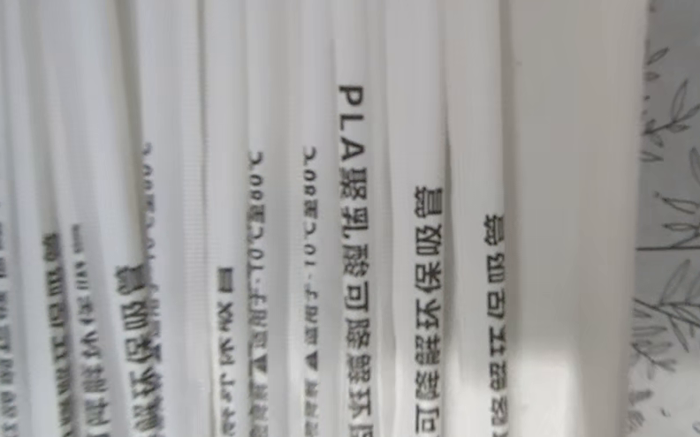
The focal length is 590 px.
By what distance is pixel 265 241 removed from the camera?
0.455 ft

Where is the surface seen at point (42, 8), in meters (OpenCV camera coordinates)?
(-0.060, -0.041, 0.143)

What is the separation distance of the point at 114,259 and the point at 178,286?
15 millimetres

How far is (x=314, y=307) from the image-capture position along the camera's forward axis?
13.8 cm

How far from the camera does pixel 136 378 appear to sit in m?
0.153

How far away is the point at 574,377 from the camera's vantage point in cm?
12.3

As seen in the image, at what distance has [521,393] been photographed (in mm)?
127

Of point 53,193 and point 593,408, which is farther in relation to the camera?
point 53,193

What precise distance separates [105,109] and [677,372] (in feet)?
0.440

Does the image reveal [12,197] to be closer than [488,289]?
No

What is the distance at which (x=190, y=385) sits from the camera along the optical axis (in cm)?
15.0

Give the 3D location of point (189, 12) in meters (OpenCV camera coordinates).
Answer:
(-0.031, -0.040, 0.135)

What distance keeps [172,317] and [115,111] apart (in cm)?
4.3

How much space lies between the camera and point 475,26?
11.5 cm

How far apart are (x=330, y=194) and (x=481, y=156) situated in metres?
0.033

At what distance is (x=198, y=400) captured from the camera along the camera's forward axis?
0.496ft

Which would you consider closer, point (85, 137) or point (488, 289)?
point (488, 289)

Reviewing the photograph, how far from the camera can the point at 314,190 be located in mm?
133

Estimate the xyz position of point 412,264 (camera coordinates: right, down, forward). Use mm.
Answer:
(14, 9, 129)

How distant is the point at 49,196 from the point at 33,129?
0.045ft

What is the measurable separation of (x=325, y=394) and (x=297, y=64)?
2.66 inches
